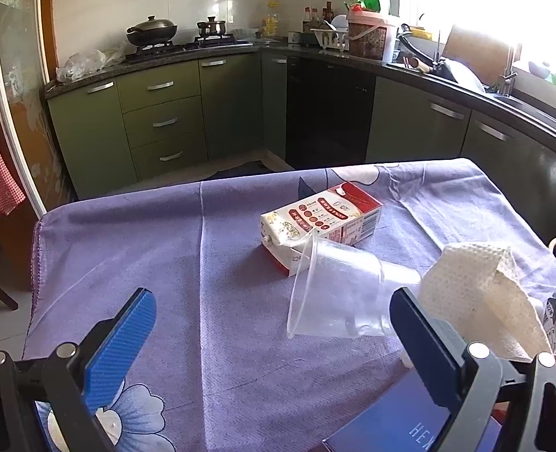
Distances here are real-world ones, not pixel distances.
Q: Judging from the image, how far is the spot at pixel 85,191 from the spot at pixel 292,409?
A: 1.678 m
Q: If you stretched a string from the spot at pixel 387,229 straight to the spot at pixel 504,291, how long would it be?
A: 0.167 m
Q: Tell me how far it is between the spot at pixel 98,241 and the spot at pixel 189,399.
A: 0.203 m
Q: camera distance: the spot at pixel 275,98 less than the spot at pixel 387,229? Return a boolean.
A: false
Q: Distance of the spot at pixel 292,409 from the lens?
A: 0.156 m
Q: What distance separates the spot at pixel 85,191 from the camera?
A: 1.358 m
